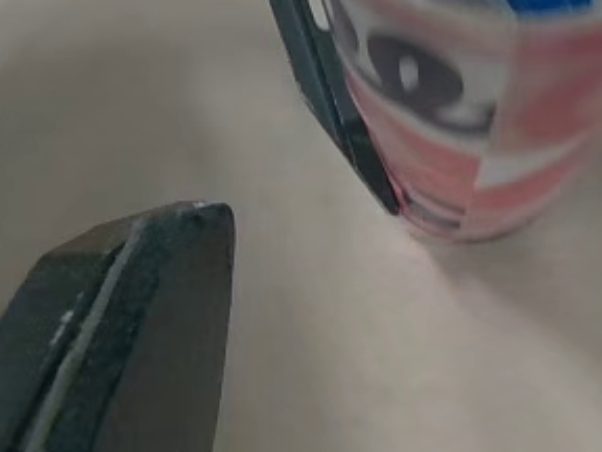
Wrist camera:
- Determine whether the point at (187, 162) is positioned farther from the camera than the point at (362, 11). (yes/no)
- yes
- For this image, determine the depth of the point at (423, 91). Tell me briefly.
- It's 130 millimetres away.
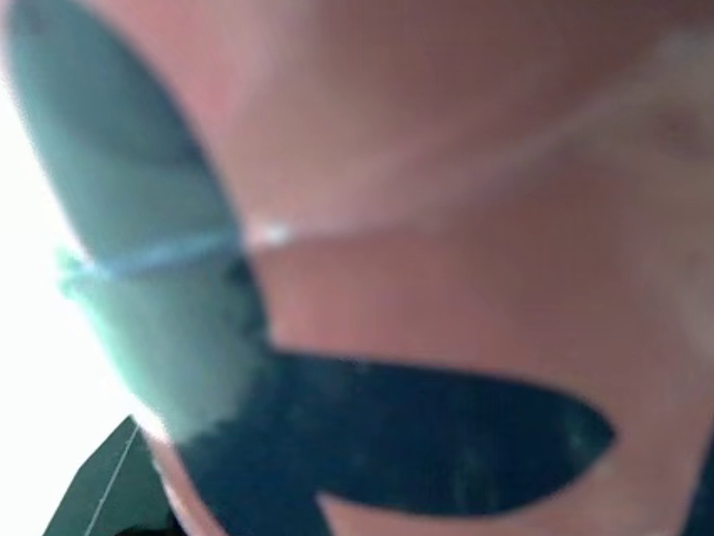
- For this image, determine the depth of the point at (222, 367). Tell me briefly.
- It's 56 millimetres away.
